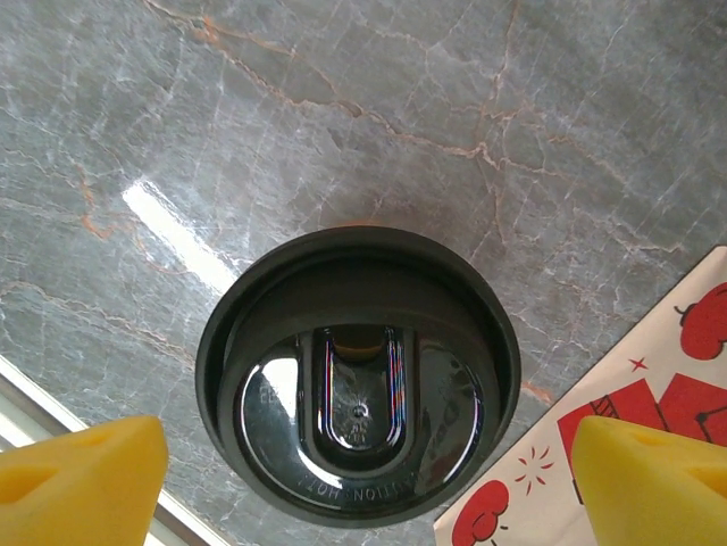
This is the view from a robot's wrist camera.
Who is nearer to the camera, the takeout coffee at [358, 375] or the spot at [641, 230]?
The takeout coffee at [358, 375]
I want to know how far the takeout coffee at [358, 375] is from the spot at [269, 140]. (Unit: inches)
4.9 inches
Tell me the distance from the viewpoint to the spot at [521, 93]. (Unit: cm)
18.8 centimeters
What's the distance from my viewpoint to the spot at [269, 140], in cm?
19.2 centimeters
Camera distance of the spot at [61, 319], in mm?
215 millimeters
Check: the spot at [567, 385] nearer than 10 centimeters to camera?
No
